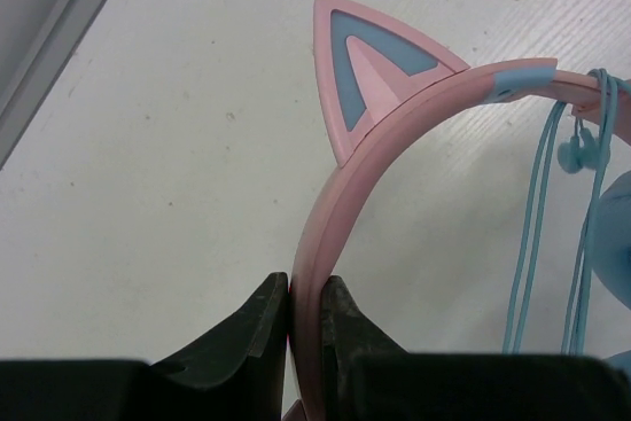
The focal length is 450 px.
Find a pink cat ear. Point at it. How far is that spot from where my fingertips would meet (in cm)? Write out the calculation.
Where the fingertips would meet: pixel (301, 277), depth ≈ 14.9 cm
Pink cat ear: pixel (373, 61), depth ≈ 13.5 cm
Forward = object depth − fingertip depth = 13.5 − 14.9 = -1.4 cm
Right of the fingertips ≈ 2.2 cm
Down from the fingertips ≈ -6.6 cm
Total distance = √(forward² + right² + down²) = √((-1.4)² + 2.2² + (-6.6)²) = 7.1 cm
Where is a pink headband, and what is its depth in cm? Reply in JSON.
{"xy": [406, 104], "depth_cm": 13.3}
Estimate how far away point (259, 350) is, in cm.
8.7
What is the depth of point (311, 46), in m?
0.363
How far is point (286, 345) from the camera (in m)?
0.146
